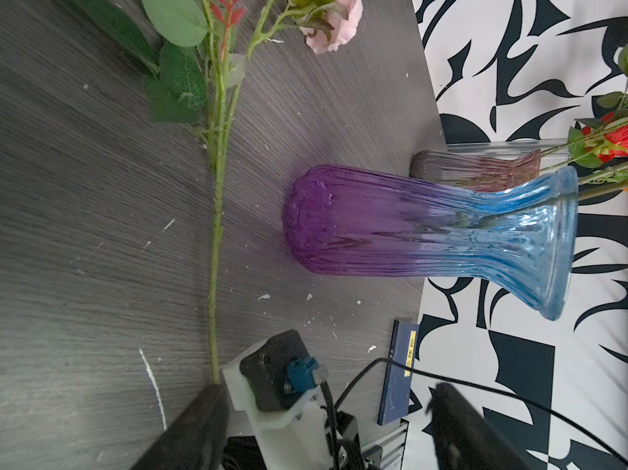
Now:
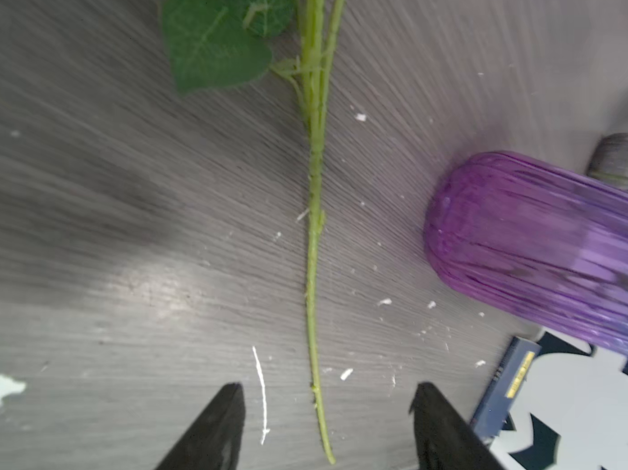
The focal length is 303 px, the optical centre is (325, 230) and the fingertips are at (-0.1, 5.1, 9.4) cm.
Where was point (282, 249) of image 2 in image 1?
[154, 255]
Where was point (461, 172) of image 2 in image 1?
[301, 182]
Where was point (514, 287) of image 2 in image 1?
[361, 257]
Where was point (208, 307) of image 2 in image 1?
[86, 313]
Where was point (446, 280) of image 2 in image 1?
[312, 268]
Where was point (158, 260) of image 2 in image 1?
[31, 272]
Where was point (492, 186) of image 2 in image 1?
[326, 188]
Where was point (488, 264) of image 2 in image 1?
[339, 245]
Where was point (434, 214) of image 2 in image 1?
[288, 217]
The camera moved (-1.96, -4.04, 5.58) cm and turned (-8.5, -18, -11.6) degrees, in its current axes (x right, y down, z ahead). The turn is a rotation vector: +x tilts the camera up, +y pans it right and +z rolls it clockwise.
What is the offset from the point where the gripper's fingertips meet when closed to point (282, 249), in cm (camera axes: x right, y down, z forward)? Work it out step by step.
Same point in image 1: (154, 255)
Lens distortion: small
With the camera's turn undone = (154, 255) rotated by (8.5, 18, 11.6) degrees = (266, 187)
Parallax in y = 187 - 249 = -62 px
Pixels from centre = 187 - 230 = -43 px
Depth = (focal length * move down - pixels from centre * move ahead) / parallax = (303 * (-4.04) - (-43) * 5.58) / (-62) = (-1224.12 - (-239.94)) / (-62) = -984.18 / (-62) = 15.9 cm
Right of the camera = (x - centre x) * depth / focal length = (282 - 325) * 15.9 / 303 = -2.3 cm
Down from the camera = (y - centre y) * depth / focal length = (249 - 230) * 15.9 / 303 = 1.0 cm
Offset = (right, down, depth) - fingertips = (-2.3, 1.0, 15.9) - (-0.1, 5.1, 9.4) = (-2.2, -4.1, 6.5) cm
Between the fingers? no
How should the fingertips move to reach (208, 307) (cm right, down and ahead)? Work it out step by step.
Same point in image 1: (86, 313)
Lens distortion: small
With the camera's turn undone = (86, 313) rotated by (8.5, 18, 11.6) degrees = (210, 225)
Parallax in y = 225 - 307 = -82 px
Pixels from centre = 225 - 230 = -5 px
Depth = (focal length * move down - pixels from centre * move ahead) / parallax = (303 * (-4.04) - (-5) * 5.58) / (-82) = (-1224.12 - (-27.9)) / (-82) = -1196.22 / (-82) = 14.6 cm
Right of the camera: about -5.6 cm
Down from the camera: about 3.5 cm
Offset = (right, down, depth) - fingertips = (-5.6, 3.5, 14.6) - (-0.1, 5.1, 9.4) = (-5.5, -1.6, 5.2) cm
Between the fingers? no
